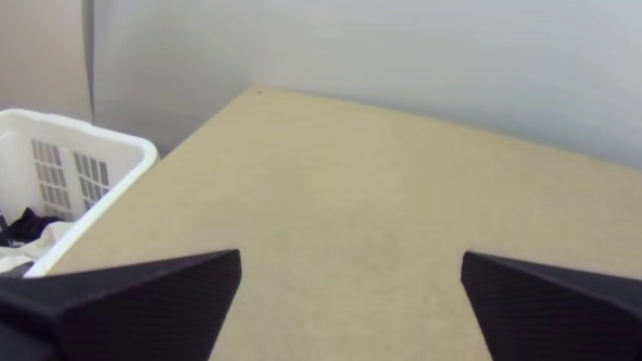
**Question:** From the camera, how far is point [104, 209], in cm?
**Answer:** Roughly 31.7 centimeters from the viewpoint.

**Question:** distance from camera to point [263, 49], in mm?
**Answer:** Close to 567 millimeters.

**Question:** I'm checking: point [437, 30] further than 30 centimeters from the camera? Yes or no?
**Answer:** Yes

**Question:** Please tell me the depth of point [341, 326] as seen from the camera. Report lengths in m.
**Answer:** I'd say 0.243 meters.

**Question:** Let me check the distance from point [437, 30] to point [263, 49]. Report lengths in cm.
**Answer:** I get 27.2 centimeters.

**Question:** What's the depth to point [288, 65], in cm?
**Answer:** The depth is 57.5 centimeters.

